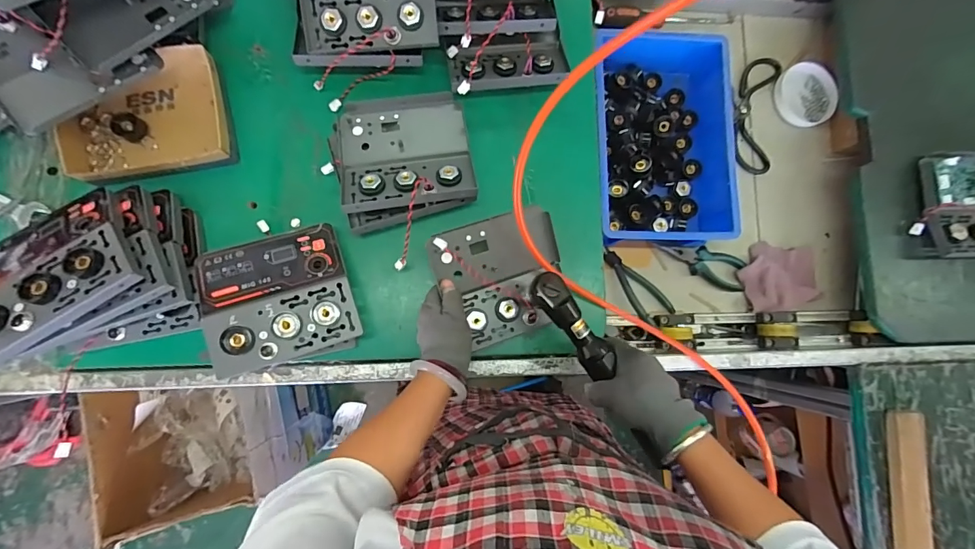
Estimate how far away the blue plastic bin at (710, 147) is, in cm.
64.3
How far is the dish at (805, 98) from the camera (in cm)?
70.5
